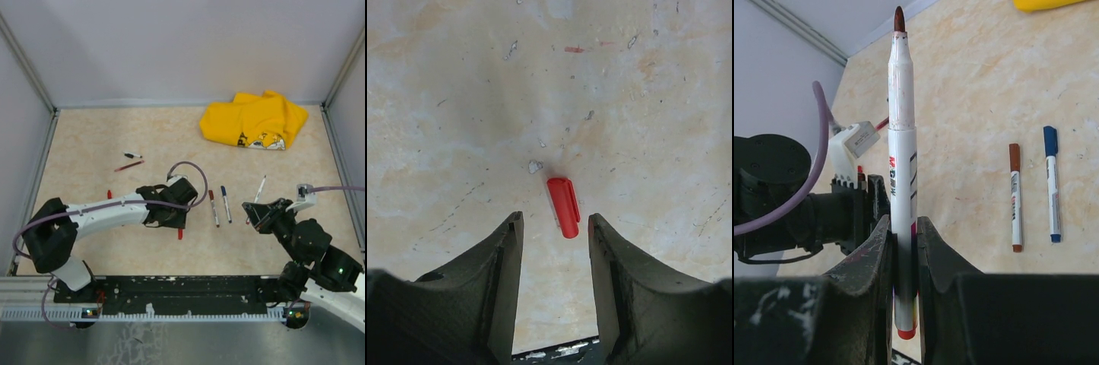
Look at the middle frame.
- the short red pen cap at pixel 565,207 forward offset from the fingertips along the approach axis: 2.4 centimeters
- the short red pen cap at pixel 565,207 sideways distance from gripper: right by 0.5 centimeters
